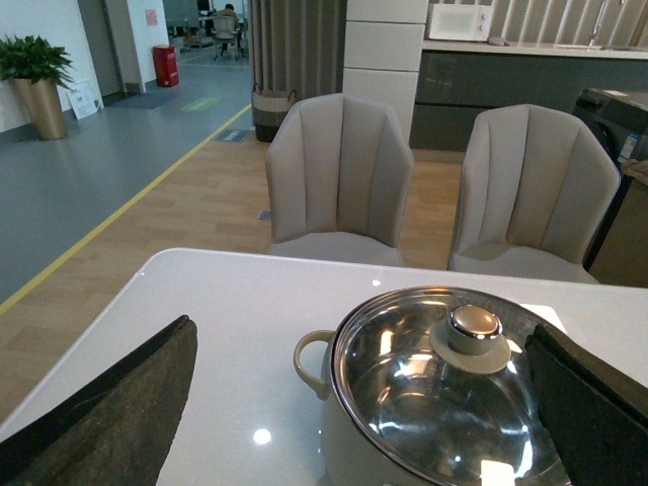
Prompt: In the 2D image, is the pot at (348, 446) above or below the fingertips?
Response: Below.

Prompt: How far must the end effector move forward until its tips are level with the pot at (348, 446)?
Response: 13.5 centimeters.

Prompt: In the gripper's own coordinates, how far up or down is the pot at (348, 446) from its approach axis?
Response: Down by 24.5 centimeters.

